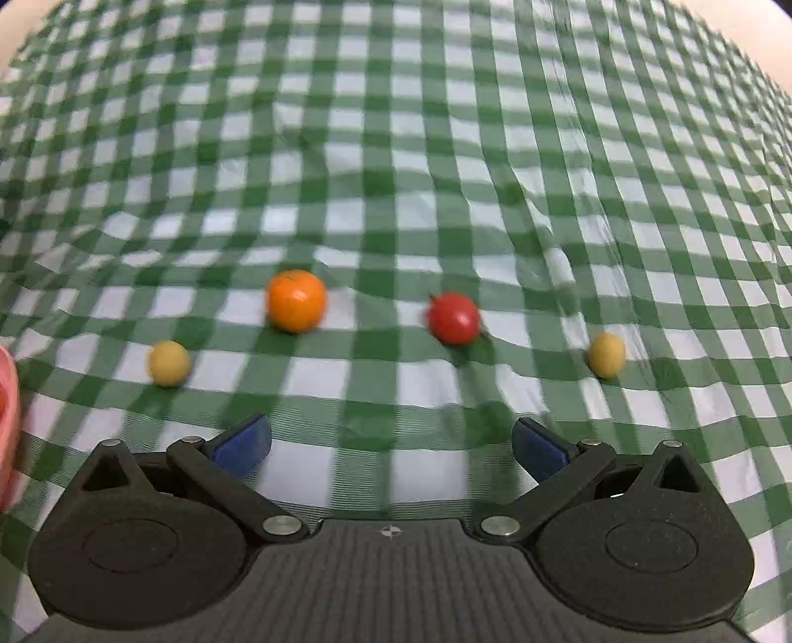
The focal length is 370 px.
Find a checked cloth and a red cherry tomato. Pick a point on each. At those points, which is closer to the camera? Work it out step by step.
Checked cloth: pixel (578, 166), depth ≈ 31.7 cm
Red cherry tomato: pixel (455, 322), depth ≈ 20.0 cm
Depths: 20.0 < 31.7
Closer: red cherry tomato
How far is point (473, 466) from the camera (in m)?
0.14
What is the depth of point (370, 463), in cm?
14.6
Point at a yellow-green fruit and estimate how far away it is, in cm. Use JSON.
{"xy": [169, 360], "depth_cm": 16.9}
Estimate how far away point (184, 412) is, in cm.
15.7
